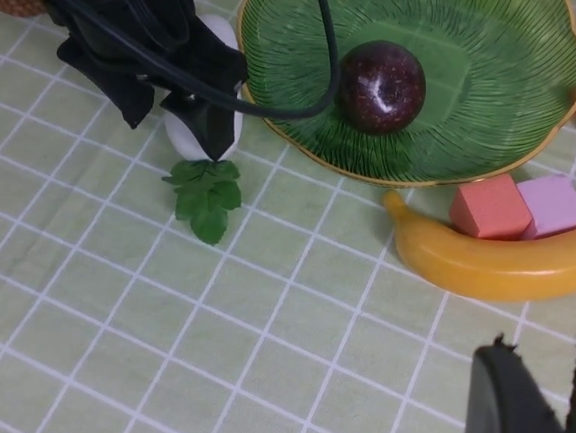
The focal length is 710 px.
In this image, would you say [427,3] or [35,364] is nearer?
[35,364]

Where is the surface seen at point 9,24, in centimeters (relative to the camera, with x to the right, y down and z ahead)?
(-23.0, -15.9, 58.6)

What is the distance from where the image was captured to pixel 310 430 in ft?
1.40

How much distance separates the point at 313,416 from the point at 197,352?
8.3 centimetres

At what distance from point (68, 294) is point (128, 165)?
10.6 cm

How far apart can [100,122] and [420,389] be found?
302 mm

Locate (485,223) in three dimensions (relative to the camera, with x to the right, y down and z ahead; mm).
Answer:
(124, 5, 454)

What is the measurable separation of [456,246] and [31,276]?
0.28 m

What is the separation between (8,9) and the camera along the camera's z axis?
58.1 cm

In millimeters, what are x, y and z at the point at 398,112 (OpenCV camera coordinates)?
(75, -70, 489)

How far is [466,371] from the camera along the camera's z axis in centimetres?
44.2

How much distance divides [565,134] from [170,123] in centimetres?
28.6

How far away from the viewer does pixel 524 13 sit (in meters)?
0.56

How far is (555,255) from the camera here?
0.44m

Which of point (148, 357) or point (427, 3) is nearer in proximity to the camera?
point (148, 357)

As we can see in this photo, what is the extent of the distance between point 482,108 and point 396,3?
0.390 feet

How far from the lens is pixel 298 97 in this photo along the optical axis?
54.2 centimetres

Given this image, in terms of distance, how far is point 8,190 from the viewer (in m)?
0.51

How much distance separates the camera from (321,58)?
0.56 m

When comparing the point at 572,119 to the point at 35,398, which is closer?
the point at 35,398

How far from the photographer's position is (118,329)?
0.46m
